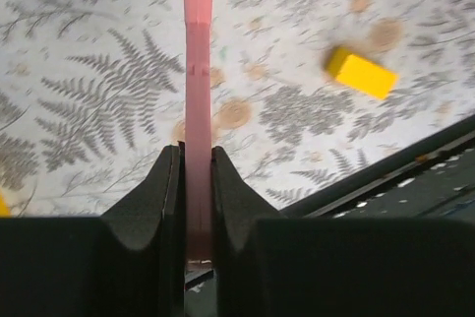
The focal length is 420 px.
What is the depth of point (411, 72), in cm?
38.0
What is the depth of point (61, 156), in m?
0.383
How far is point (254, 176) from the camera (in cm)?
40.6
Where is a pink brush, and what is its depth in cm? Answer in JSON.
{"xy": [201, 175], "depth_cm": 12.2}
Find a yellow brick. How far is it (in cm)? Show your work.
Position in the image: (354, 72)
Edge pixels: (330, 59), (390, 89)
Span in pixels = sqrt((390 - 330)^2 + (89 - 59)^2) = 67 px
Real span ≈ 5.6 cm
Distance from the camera = focal length * real span / span in pixels = 420 * 5.6 / 67 = 35.1 cm
